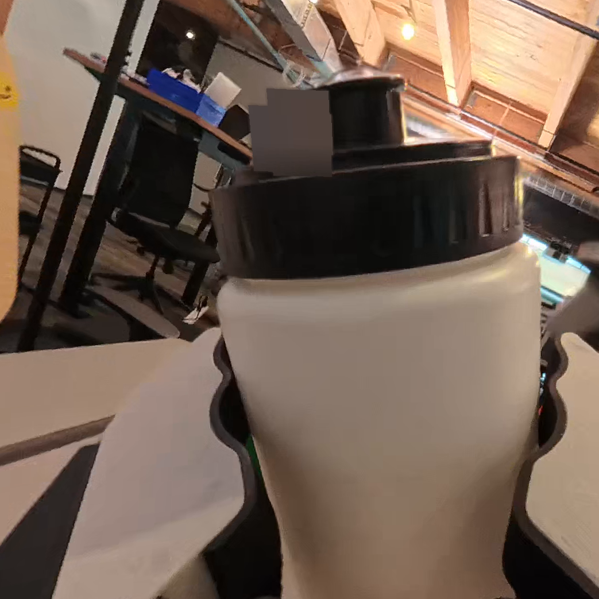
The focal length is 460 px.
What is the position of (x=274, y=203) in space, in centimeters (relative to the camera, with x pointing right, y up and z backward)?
(-0.3, 1.5, -8.0)

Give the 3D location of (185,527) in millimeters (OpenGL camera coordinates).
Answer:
(-16, -35, -71)

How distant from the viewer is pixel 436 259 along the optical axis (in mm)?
76

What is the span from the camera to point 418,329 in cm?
7.6

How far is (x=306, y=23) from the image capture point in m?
5.19

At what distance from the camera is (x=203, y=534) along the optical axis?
69mm

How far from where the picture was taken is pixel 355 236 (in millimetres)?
76

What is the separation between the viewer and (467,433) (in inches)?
3.20

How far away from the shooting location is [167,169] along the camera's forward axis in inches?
121.44

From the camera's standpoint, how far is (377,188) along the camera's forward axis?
0.245 feet

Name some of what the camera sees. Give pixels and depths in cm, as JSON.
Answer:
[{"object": "black cap", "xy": [364, 222], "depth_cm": 7.6}, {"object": "white bottle", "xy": [382, 412], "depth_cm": 8.1}]
